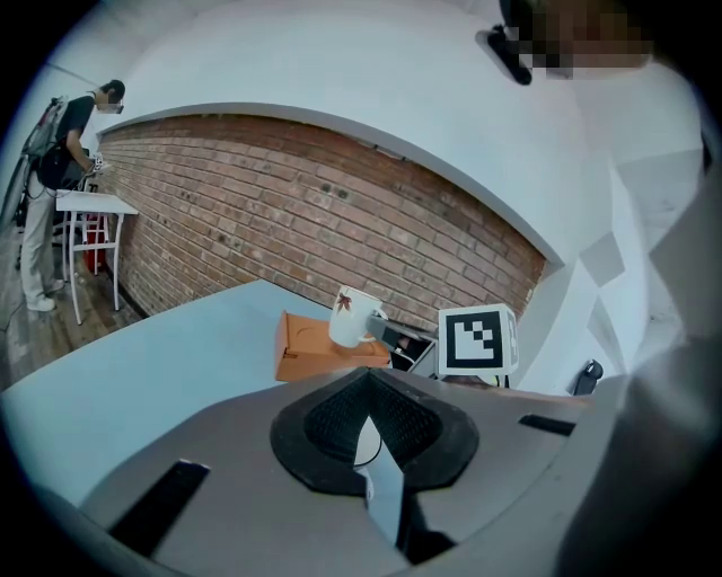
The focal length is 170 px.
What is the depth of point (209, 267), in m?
0.646
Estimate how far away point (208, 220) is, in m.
0.605
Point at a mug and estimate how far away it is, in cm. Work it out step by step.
Pixel: (352, 309)
Endpoints: (346, 346), (367, 294)
Size in the image = sqrt((367 - 346)**2 + (346 - 294)**2) = 56 px
Actual size ~ 9.3 cm
Distance from the camera = focal length * actual size / size in the image = 170 * 9.3 / 56 = 28.2 cm
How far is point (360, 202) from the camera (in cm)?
59.8
